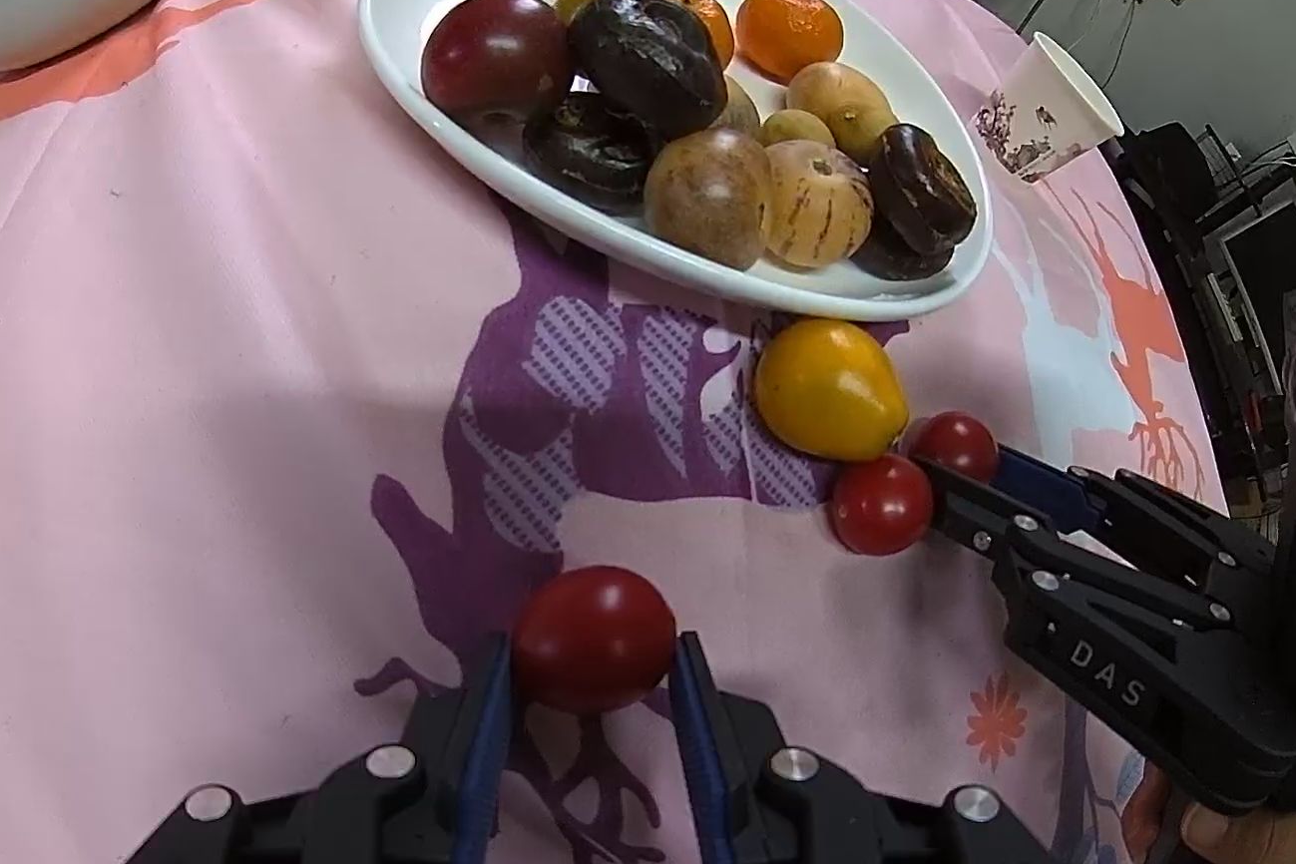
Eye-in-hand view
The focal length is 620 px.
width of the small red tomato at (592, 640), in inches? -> Probably around 1.2in.
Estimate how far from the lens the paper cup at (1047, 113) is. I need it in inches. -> About 8.1in from the camera.
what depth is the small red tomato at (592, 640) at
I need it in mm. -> 110mm.
